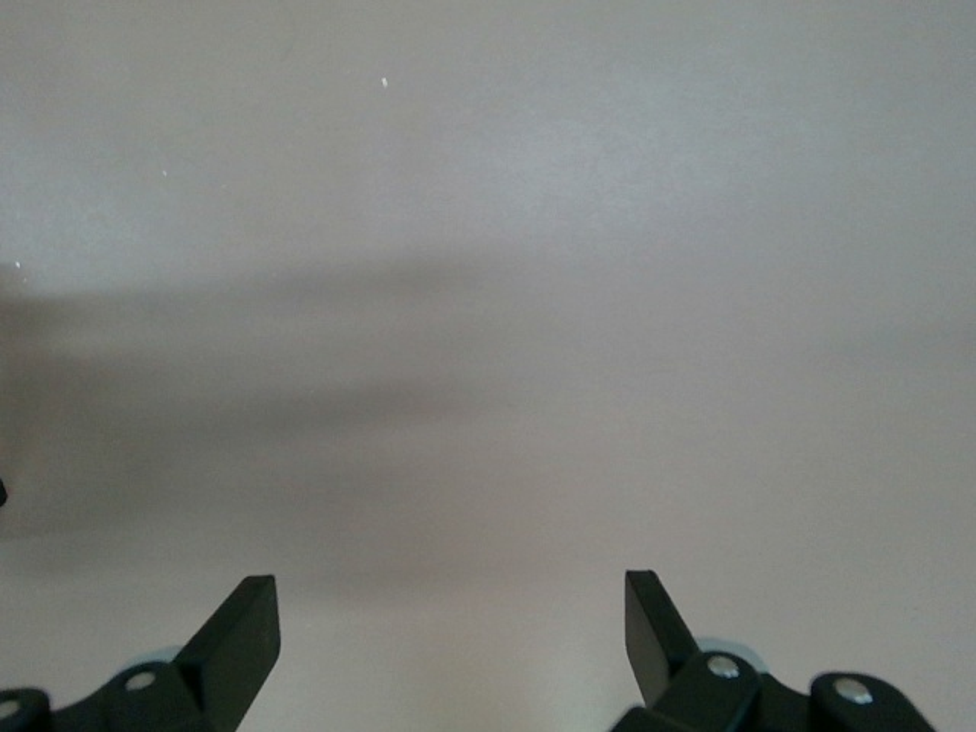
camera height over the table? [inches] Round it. ~20 inches
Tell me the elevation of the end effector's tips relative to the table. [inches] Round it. ~14 inches
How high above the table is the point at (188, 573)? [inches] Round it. ~0 inches
